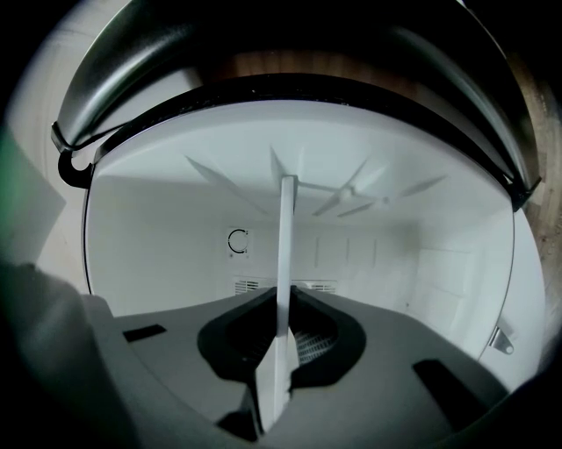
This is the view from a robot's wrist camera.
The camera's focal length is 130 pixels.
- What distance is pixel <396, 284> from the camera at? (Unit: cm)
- about 20.8cm
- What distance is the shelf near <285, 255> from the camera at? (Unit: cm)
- about 8.7cm
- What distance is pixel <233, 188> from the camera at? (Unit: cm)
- about 10.6cm
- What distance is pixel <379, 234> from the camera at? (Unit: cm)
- about 22.4cm
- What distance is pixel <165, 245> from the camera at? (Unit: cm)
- about 22.9cm
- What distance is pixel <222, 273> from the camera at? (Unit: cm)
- about 23.4cm
